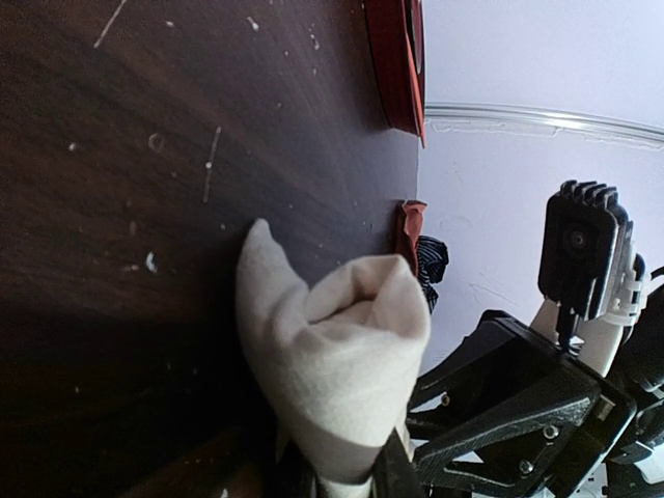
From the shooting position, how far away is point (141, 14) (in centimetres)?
4.4

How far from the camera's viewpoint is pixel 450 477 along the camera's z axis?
112 mm

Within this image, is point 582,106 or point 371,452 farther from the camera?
point 582,106

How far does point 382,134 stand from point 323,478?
26.8 centimetres

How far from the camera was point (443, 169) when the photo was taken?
768 millimetres

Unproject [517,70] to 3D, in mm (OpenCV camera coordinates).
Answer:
(415, -448, 673)

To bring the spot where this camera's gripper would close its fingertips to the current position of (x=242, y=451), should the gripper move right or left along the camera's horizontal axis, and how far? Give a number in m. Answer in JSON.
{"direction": "left", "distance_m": 0.030}

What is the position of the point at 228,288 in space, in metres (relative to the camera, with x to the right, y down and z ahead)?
(-0.028, 0.007, 0.083)

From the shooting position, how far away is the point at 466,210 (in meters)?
0.743

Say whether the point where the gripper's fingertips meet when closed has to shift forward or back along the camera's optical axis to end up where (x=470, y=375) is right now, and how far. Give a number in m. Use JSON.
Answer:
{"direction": "forward", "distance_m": 0.056}

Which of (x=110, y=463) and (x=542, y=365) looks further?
(x=542, y=365)

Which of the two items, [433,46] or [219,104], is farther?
[433,46]

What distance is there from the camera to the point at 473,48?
680 millimetres

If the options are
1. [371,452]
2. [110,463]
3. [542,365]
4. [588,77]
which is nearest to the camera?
[110,463]

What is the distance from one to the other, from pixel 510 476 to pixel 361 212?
0.174m

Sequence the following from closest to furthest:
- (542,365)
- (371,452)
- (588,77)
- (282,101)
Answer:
(371,452) < (282,101) < (542,365) < (588,77)

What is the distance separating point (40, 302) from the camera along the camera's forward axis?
0.116ft

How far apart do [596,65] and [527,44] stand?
0.186 metres

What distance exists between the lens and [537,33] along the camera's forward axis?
2.017 ft

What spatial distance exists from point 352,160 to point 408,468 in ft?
0.531

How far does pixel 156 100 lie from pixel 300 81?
0.074 metres

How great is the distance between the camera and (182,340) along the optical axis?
66 mm

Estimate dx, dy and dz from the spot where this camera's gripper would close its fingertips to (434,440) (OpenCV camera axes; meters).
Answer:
(0.031, 0.011, 0.014)

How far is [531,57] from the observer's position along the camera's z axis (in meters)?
0.647

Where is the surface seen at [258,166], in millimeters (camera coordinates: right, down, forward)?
(-23, -26, 93)

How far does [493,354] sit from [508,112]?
0.768 metres

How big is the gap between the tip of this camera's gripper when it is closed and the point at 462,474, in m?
0.060
